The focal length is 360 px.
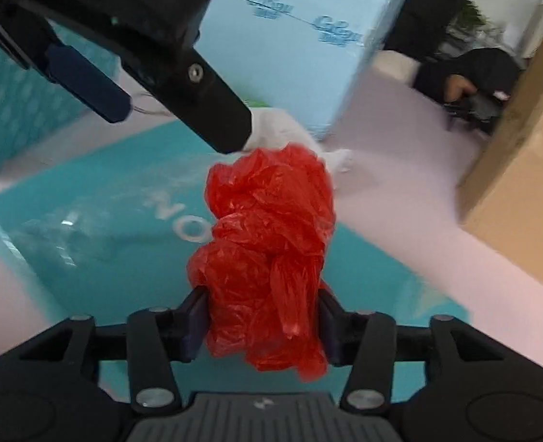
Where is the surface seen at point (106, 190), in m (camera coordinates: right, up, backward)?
(-0.111, 0.020, -0.224)

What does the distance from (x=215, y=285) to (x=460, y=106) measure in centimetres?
84.4

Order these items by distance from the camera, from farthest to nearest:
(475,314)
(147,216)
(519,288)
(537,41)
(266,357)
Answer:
(537,41), (519,288), (475,314), (147,216), (266,357)

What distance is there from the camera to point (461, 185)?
51.3cm

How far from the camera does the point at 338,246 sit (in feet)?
0.860

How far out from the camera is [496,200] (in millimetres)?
376

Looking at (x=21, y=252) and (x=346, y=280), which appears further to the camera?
(x=346, y=280)

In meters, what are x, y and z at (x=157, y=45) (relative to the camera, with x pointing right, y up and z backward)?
(-0.025, 0.039, -0.070)

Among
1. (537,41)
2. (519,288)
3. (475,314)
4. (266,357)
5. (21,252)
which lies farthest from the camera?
(537,41)

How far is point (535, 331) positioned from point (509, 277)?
3.25 inches

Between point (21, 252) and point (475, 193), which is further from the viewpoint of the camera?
point (475, 193)

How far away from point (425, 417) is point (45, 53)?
175 millimetres

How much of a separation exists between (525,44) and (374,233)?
141.34 inches

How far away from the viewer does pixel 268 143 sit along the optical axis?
1.224 feet

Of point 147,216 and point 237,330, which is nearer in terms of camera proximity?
point 237,330

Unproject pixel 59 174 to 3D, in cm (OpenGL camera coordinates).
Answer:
(-14.7, 3.1, -21.7)

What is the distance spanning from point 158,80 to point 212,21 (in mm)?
384

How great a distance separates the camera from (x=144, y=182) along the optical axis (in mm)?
244

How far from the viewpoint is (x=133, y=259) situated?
193 mm

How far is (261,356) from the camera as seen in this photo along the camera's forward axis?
0.419ft

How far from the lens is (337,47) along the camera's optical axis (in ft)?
1.199

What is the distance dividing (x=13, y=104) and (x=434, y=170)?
560mm

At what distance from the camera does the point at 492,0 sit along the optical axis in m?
2.557
